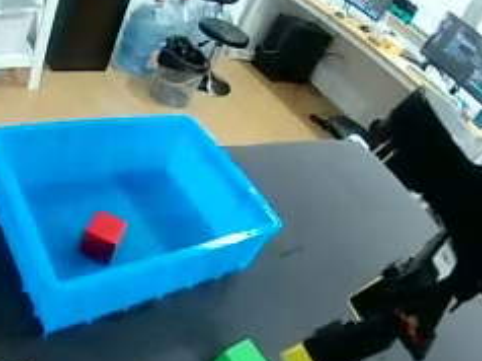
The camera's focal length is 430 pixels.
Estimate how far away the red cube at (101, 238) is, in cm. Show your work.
Actual size ~ 4.2 cm
Endpoints: (91, 259), (113, 215)
Apparent size = sqrt((113 - 91)**2 + (259 - 215)**2) = 49 px
Distance from the camera = focal length * actual size / apparent size = 430 * 4.2 / 49 = 36.9 cm
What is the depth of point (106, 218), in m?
0.36
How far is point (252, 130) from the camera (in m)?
2.27
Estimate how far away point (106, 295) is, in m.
0.30
